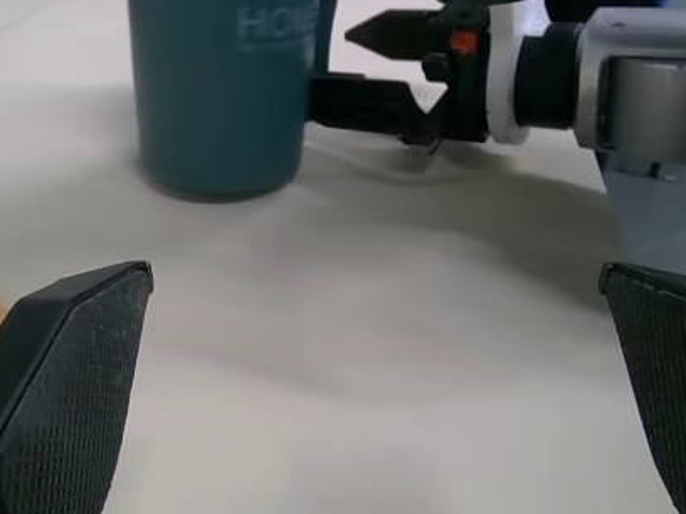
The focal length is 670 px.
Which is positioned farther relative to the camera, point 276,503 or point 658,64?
point 658,64

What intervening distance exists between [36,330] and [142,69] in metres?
0.21

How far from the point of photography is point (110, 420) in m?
0.08

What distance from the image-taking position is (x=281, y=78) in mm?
266

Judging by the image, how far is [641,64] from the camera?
263mm

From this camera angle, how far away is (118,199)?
11.28 inches

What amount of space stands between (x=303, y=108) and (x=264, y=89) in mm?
30

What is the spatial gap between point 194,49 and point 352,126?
0.09m

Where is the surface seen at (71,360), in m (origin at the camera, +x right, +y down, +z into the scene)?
(-0.030, 0.011, 0.072)

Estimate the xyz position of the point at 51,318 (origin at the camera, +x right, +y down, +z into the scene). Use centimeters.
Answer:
(-3.2, 0.7, 7.2)

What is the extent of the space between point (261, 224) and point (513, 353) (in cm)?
11.5

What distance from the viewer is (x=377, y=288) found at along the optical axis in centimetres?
24.8

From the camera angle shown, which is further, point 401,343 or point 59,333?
point 401,343

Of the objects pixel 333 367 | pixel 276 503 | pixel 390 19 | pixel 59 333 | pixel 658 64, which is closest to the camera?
pixel 59 333

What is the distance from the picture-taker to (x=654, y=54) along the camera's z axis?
0.27 m

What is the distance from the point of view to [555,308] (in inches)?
9.81

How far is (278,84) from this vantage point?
10.52 inches

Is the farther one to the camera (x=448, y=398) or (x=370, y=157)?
(x=370, y=157)

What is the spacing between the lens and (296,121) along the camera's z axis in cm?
29.0

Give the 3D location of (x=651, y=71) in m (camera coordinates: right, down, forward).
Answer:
(0.120, -0.073, 0.261)

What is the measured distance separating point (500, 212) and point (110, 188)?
174 mm

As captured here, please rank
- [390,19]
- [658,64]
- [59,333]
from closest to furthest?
[59,333], [658,64], [390,19]

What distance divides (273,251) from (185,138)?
5.8 cm
